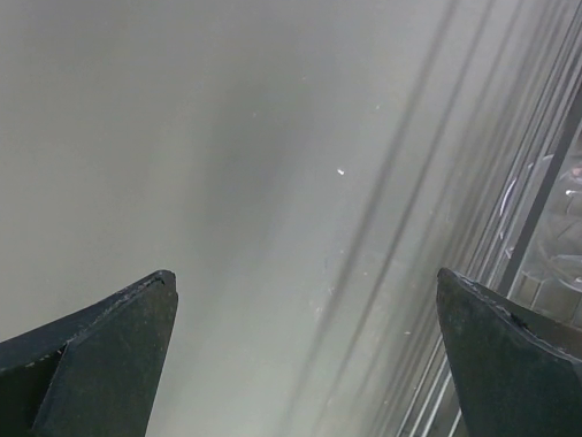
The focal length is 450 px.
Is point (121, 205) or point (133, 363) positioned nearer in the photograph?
point (133, 363)

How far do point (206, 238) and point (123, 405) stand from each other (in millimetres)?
195

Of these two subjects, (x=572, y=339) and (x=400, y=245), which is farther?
(x=400, y=245)

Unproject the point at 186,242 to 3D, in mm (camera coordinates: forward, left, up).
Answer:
(302, 69, -16)

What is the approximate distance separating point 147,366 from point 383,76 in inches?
9.37

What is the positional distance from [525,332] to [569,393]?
18 millimetres

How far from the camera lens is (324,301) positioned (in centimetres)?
30.4

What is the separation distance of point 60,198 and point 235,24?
0.533 feet

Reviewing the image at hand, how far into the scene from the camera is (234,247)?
0.302m

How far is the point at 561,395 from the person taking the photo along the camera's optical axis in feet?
0.241

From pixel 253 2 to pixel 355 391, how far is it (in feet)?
0.883

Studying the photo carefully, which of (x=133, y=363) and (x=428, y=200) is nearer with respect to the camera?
(x=133, y=363)

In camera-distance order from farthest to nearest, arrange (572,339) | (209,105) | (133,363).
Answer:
(209,105), (133,363), (572,339)

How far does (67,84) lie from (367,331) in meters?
0.258

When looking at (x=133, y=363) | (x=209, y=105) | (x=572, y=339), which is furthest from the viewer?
(x=209, y=105)

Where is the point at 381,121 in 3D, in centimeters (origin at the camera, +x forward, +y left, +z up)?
(29.6, -6.0, 6.4)

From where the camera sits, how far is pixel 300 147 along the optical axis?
0.297 m

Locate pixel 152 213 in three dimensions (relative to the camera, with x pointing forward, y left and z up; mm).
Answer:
(301, 92, 3)

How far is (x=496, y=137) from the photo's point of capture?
296 mm

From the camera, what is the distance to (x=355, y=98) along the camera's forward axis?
295 mm

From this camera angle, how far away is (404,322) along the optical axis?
12.01 inches

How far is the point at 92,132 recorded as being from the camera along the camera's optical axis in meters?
0.298

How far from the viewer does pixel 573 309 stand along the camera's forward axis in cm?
30.5
